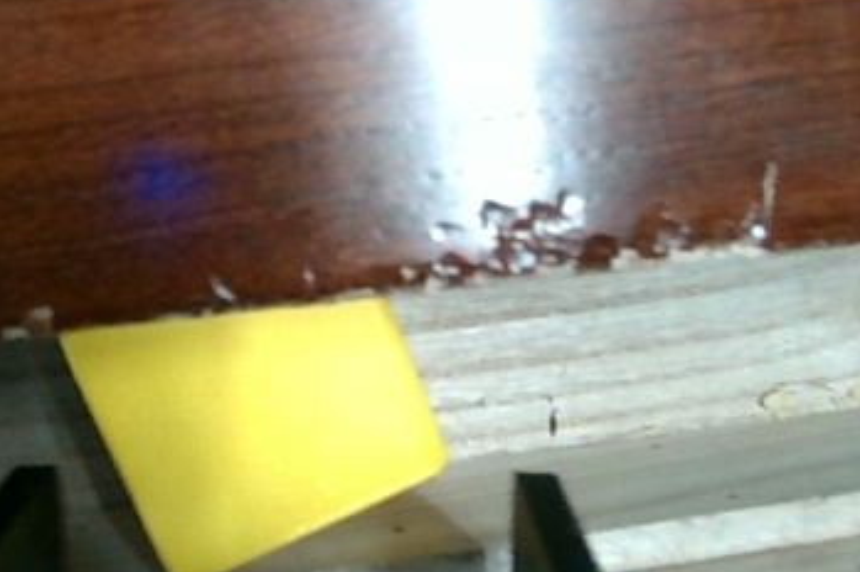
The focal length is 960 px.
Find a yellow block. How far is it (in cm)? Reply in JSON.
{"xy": [264, 425], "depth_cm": 16.3}
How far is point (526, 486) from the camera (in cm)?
14.2
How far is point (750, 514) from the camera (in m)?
0.18
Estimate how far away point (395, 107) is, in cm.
11.6
